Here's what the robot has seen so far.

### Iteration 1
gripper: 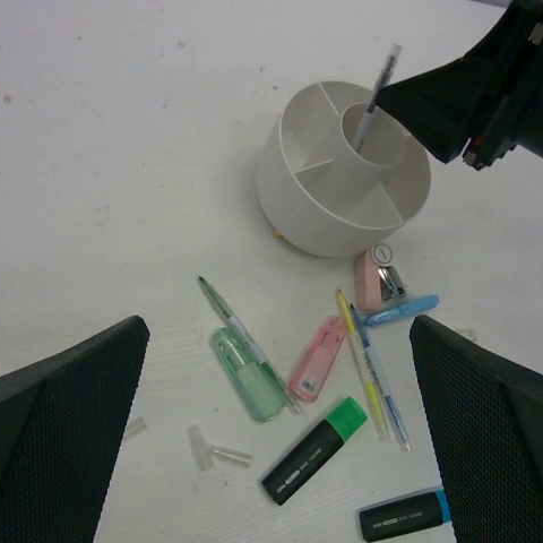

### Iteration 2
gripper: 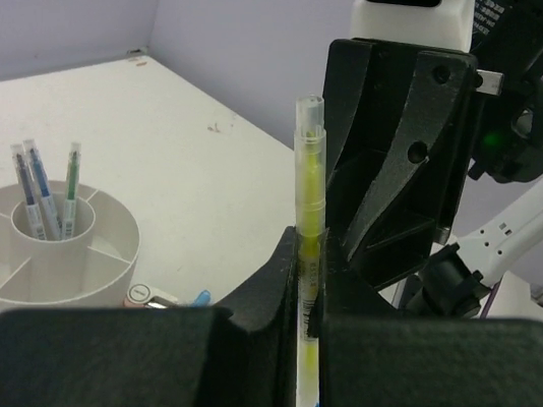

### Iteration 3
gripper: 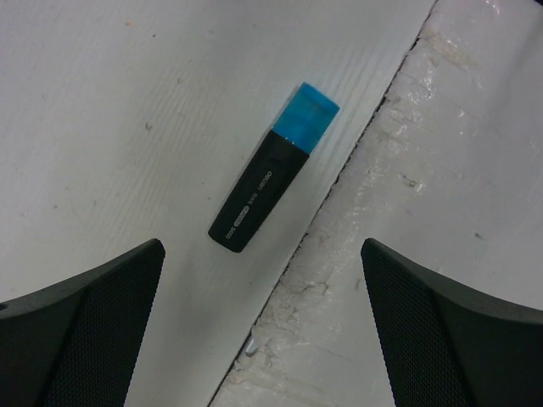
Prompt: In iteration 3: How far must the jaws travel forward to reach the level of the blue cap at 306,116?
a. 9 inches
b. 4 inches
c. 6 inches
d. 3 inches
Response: d

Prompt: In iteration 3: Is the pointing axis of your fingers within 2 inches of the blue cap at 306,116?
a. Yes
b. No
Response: a

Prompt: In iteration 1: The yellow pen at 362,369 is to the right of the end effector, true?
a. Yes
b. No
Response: a

